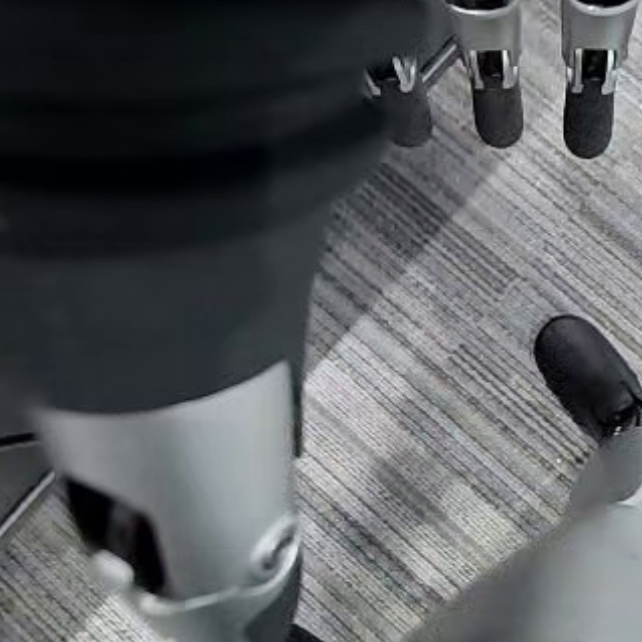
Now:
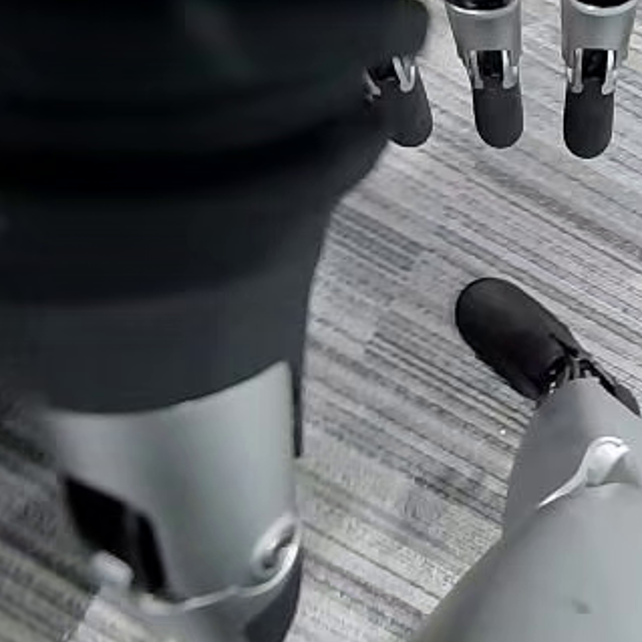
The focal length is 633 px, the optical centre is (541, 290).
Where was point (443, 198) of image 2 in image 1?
[544, 233]
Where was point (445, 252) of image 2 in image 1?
[536, 283]
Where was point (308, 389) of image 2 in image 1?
[389, 383]
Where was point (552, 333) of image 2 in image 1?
[623, 379]
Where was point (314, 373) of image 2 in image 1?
[397, 370]
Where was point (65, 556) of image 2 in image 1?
hidden
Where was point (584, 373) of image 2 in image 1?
out of view
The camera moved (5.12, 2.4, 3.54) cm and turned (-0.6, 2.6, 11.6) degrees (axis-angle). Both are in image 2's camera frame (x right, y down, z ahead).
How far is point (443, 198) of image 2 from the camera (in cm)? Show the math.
In image 1: (544, 233)
Lens distortion: small
With the camera's turn undone = (544, 233) rotated by (0.6, -2.6, -11.6) degrees = (503, 230)
Disparity in x = 503 - 443 = 60 px
Pixels from centre = 503 - 541 = -38 px
Depth = (focal length * move right - pixels from centre * move ahead) / disparity = (633 * 5.12 - (-38) * 3.54) / 60 = (3240.96 - (-134.52)) / 60 = 3375.48 / 60 = 56.3 cm
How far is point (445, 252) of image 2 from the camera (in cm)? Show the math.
In image 1: (536, 283)
Lens distortion: small
With the camera's turn undone = (536, 283) rotated by (0.6, -2.6, -11.6) degrees = (505, 280)
Disparity in x = 505 - 445 = 60 px
Pixels from centre = 505 - 541 = -36 px
Depth = (focal length * move right - pixels from centre * move ahead) / disparity = (633 * 5.12 - (-36) * 3.54) / 60 = (3240.96 - (-127.44)) / 60 = 3368.4 / 60 = 56.1 cm
